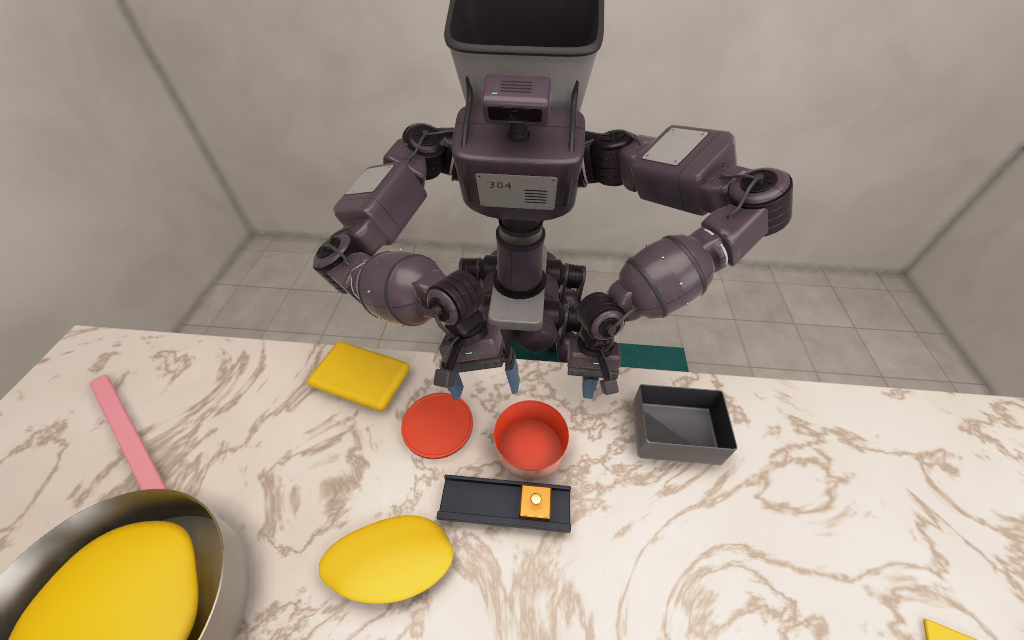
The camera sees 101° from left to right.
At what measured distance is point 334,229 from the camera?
260.1cm

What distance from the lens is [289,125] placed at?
83.57 inches

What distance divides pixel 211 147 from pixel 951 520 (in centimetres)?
308.8

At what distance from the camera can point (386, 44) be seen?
5.935ft

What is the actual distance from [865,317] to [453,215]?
7.458 feet

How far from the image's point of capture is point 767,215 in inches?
28.45

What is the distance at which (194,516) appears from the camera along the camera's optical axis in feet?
2.569

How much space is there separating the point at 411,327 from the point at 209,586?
1533 mm

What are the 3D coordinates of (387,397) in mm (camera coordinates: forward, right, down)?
(924, -269, 168)

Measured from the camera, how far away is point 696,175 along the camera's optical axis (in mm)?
801

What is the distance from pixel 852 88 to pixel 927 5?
0.990ft

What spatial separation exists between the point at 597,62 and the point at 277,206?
75.75 inches

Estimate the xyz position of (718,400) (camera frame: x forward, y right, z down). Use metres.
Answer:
(0.888, 0.430, 0.167)

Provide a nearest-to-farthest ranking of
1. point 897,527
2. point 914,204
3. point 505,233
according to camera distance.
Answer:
point 897,527 < point 505,233 < point 914,204

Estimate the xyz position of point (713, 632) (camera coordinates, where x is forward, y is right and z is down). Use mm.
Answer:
(676, 319, 494)

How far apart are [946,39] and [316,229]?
10.027 ft

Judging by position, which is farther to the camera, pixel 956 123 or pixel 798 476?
pixel 956 123

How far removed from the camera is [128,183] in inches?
73.61

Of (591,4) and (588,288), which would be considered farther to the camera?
(588,288)

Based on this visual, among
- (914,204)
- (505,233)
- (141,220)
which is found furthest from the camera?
(914,204)

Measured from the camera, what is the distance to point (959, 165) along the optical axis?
196.8 cm

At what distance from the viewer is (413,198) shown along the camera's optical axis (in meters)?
0.976
